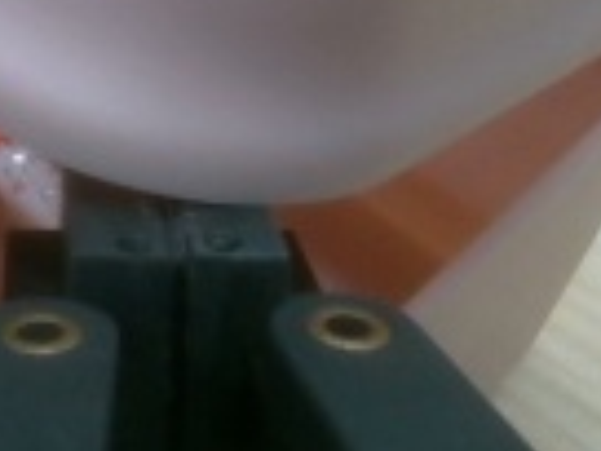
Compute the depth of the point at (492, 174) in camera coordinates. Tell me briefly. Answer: The point at (492, 174) is at a depth of 26.9 cm.
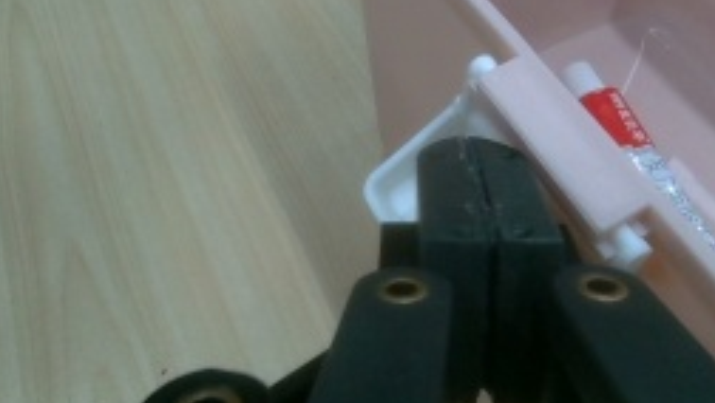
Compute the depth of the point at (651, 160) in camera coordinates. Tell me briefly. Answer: The point at (651, 160) is at a depth of 21.1 cm.
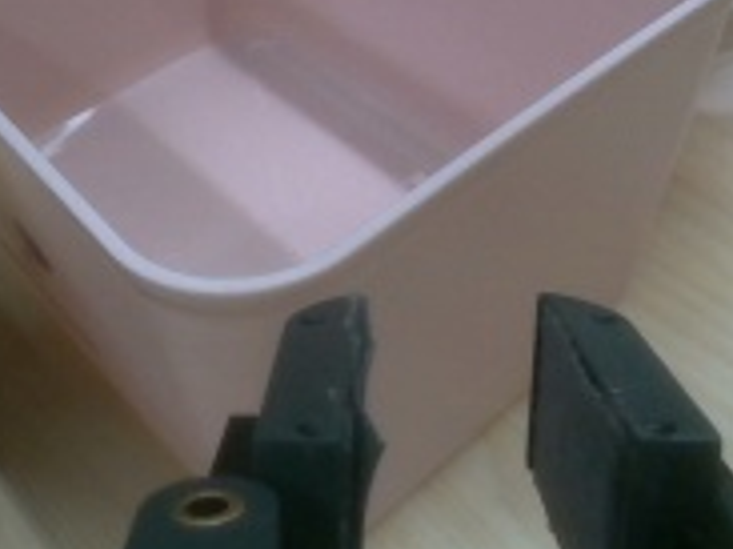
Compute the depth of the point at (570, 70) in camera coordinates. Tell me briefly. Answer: The point at (570, 70) is at a depth of 25.9 cm.
